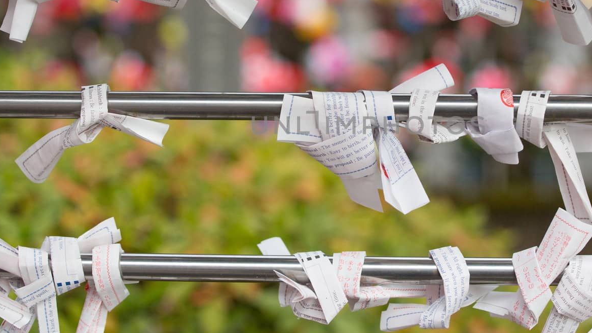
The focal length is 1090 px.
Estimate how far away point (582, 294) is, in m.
0.766
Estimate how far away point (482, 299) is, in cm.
80.8
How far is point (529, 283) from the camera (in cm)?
76.9
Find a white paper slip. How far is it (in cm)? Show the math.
Position in the image: (84, 134)
Endpoints: (14, 161), (165, 124)
Size in the image = sqrt((165 - 14)^2 + (161 - 124)^2) = 155 px
Physical size: about 11.0 cm
Distance from the camera = focal length * physical size / size in the image = 1090 * 11.0 / 155 = 77.4 cm
